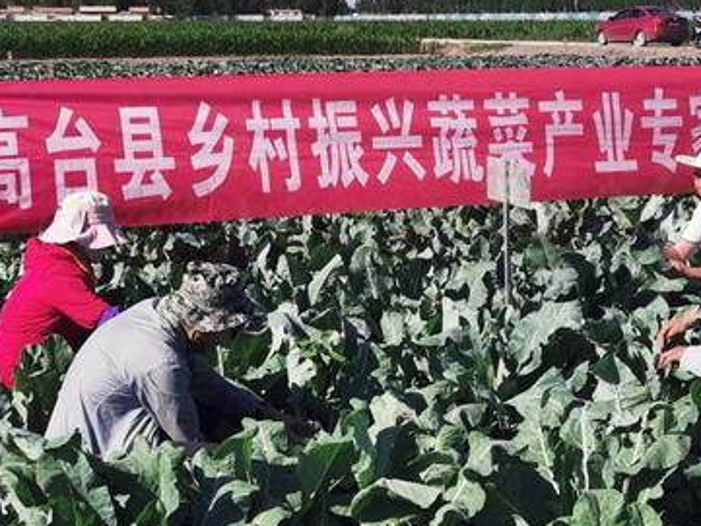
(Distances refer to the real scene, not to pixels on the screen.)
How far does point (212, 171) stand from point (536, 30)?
4891 centimetres

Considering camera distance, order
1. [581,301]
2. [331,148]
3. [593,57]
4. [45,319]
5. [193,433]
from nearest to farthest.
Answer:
[193,433] → [45,319] → [581,301] → [331,148] → [593,57]

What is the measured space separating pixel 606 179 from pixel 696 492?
4.19 meters

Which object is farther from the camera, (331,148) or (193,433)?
(331,148)

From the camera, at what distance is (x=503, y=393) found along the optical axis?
431cm

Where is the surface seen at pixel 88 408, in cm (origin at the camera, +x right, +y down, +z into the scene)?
(-80, 45, 366)

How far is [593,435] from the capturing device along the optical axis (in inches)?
136

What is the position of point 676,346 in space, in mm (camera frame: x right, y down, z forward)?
(1376, 353, 4882)

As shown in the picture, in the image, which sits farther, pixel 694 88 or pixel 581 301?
pixel 694 88

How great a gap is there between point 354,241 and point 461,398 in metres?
2.47

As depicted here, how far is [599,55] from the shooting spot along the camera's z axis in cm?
3530

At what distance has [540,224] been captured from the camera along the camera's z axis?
23.0 ft

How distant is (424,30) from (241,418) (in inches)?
2097

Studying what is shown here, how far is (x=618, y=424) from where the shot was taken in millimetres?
3610

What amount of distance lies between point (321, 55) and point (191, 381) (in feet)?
146

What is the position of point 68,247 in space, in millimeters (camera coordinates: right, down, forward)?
(-1057, -60, 4471)

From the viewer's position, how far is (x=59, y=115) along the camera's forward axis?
6342 millimetres

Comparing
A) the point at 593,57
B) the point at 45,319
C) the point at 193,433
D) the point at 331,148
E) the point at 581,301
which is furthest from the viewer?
the point at 593,57

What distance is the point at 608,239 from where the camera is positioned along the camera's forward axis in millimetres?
6822

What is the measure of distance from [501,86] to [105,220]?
3.34 metres

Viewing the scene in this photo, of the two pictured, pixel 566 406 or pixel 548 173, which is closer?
pixel 566 406

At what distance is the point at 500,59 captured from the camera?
32.1m

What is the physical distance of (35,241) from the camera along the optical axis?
4.65 meters
